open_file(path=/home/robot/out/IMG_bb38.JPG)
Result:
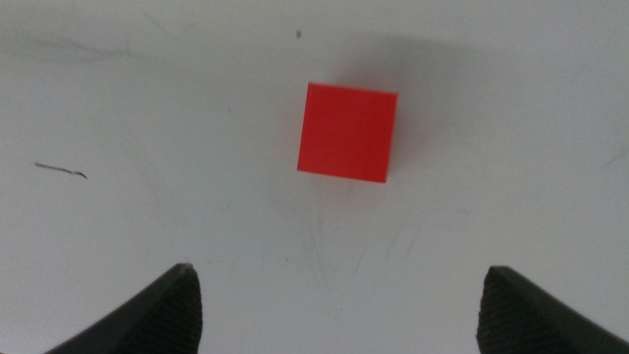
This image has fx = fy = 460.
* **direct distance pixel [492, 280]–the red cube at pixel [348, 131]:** 15.0 cm
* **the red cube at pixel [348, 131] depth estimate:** 24.9 cm
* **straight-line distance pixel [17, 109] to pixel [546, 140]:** 34.9 cm
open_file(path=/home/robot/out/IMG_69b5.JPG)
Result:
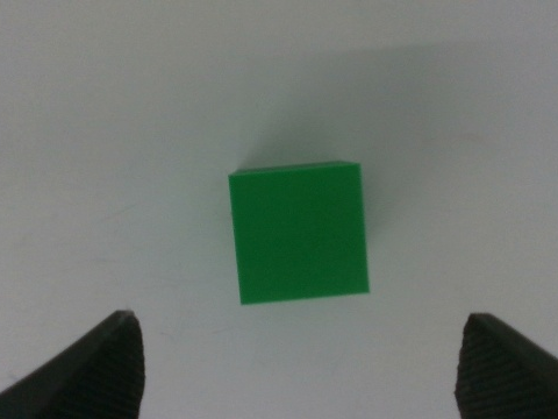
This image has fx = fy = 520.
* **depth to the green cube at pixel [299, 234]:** 19.6 cm
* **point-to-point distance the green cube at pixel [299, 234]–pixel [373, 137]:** 7.5 cm
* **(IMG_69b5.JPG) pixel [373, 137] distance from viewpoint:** 24.6 cm
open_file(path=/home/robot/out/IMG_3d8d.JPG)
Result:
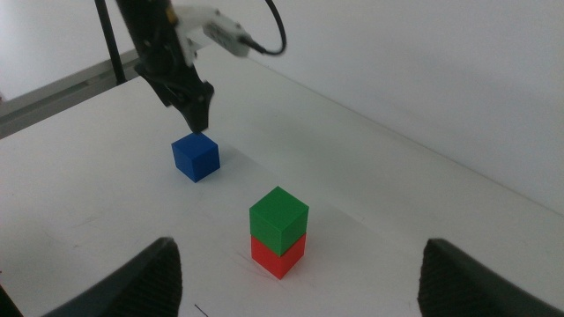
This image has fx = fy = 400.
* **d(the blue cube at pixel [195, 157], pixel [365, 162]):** 28.6 cm
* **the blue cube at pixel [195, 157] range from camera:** 58.5 cm
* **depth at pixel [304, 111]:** 77.5 cm
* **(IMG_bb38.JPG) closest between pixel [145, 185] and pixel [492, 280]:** pixel [492, 280]
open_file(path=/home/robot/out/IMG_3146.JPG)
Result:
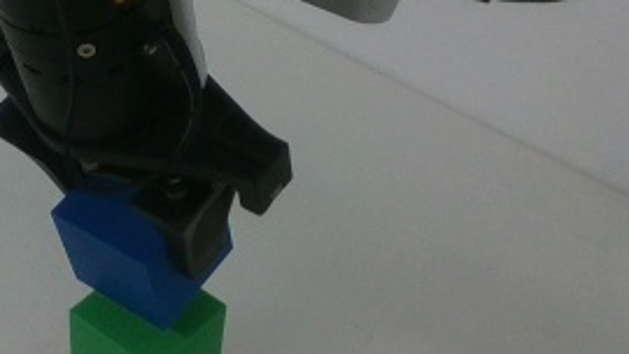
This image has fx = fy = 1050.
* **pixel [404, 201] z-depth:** 68.7 cm
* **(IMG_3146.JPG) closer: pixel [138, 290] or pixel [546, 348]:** pixel [138, 290]
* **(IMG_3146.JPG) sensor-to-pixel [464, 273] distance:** 65.0 cm
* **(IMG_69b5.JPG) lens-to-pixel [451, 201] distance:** 25.0 cm
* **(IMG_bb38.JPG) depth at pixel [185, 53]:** 30.8 cm
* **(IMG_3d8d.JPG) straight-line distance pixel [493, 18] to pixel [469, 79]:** 9.5 cm
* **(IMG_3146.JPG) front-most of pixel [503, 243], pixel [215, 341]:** pixel [215, 341]
